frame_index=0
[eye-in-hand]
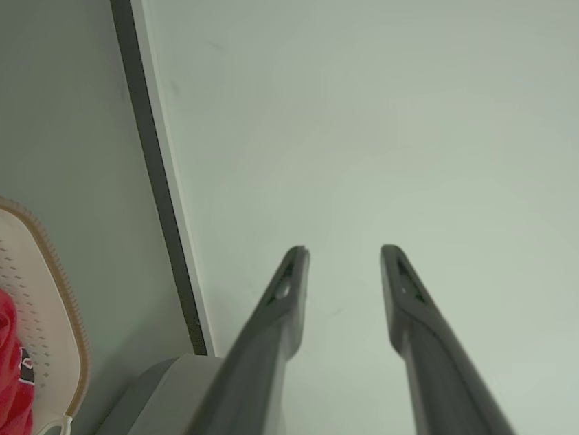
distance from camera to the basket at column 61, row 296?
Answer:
Looks like 42.5 centimeters.
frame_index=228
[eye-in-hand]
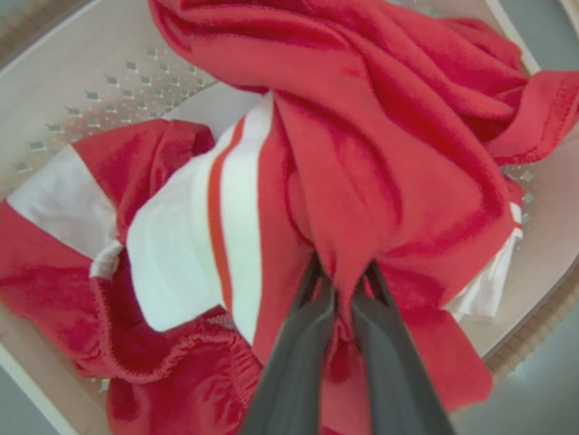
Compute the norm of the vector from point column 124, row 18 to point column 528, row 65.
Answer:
The distance is about 19.5 centimeters.
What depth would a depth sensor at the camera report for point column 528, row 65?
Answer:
Close to 14.7 centimeters.
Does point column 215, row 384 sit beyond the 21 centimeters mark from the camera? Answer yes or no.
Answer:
no
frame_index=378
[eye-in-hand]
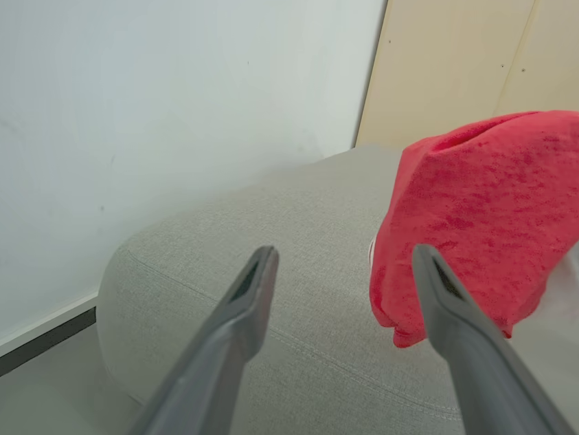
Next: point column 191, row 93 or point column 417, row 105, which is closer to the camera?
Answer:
Point column 191, row 93, I think.
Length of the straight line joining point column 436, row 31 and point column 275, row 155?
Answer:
They're about 80.9 centimeters apart.
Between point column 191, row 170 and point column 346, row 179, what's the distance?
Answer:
That's roughly 37.8 centimeters.
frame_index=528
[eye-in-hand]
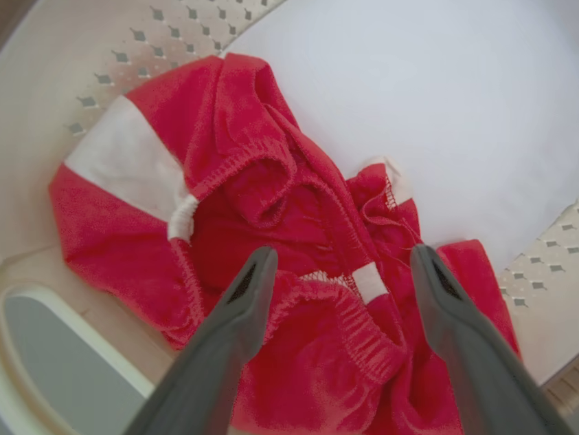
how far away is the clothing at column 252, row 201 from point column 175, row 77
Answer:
Best guess: 7.2 centimeters.
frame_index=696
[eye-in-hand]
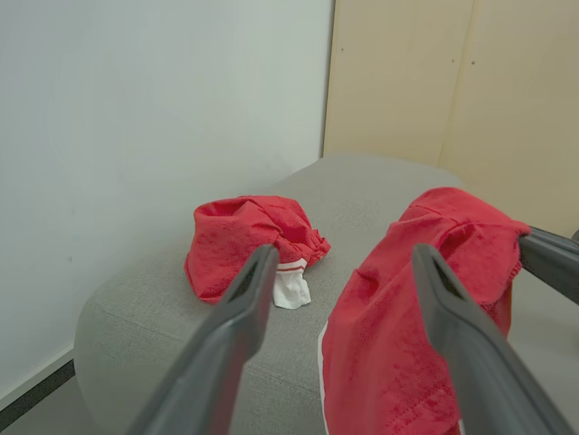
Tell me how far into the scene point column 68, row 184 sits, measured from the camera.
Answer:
Point column 68, row 184 sits about 67.1 centimeters away.
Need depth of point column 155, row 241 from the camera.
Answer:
Close to 88.5 centimeters.
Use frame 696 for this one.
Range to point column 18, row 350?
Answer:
64.8 centimeters from the camera.
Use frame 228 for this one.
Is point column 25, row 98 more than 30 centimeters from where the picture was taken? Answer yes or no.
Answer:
no
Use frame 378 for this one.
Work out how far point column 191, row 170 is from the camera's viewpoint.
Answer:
85.2 centimeters.
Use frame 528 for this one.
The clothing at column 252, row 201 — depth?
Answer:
Depth: 15.5 centimeters.
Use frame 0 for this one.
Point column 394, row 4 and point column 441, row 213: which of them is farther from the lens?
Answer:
Point column 441, row 213 is further.
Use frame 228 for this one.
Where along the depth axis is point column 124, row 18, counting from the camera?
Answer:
Roughly 16.9 centimeters from the viewpoint.
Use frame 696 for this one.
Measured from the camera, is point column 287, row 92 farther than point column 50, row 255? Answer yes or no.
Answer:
yes
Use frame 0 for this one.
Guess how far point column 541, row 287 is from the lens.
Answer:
It's about 71.1 centimeters away.
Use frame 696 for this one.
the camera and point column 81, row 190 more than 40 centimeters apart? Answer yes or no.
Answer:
yes
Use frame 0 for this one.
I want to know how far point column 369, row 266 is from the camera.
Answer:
Maybe 79.1 centimeters.
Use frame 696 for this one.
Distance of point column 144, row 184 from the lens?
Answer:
Estimated at 82.5 centimeters.
